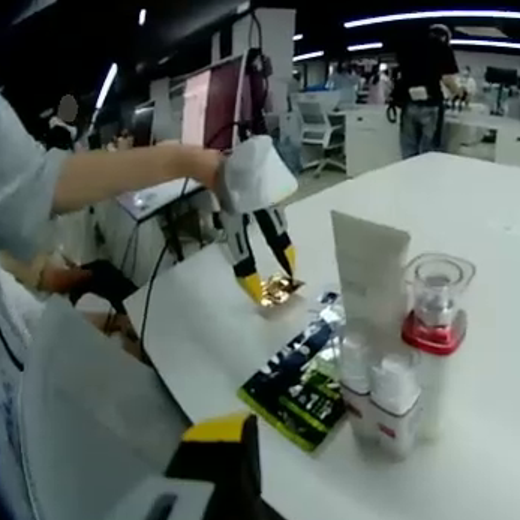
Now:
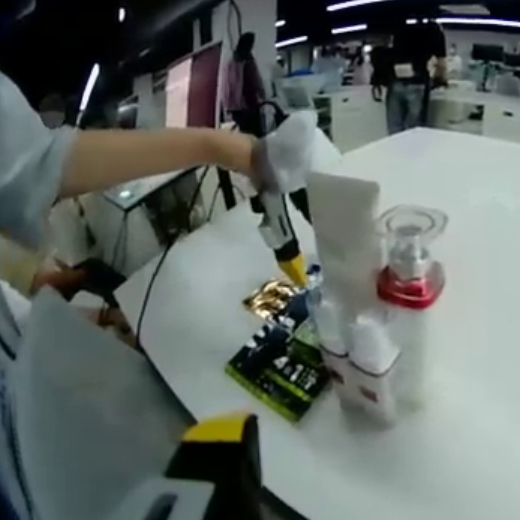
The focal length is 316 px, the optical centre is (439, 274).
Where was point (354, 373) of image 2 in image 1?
[374, 411]
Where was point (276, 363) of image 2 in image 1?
[291, 391]
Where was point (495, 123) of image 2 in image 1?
[507, 149]
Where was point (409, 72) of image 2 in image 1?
[424, 95]
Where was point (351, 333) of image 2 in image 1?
[374, 375]
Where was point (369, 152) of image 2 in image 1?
[384, 176]
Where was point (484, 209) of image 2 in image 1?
[498, 240]
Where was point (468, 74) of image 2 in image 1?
[481, 97]
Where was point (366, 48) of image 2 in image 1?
[381, 67]
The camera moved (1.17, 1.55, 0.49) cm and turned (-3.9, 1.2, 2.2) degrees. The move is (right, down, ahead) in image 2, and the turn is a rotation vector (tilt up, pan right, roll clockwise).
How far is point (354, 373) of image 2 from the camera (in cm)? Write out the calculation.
In image 1: (374, 411)
Lens distortion: too large to triangulate
Estimated depth ≈ 20.1 cm
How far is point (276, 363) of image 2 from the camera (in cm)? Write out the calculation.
In image 1: (291, 391)
Lens distortion: too large to triangulate
Estimated depth ≈ 27.3 cm
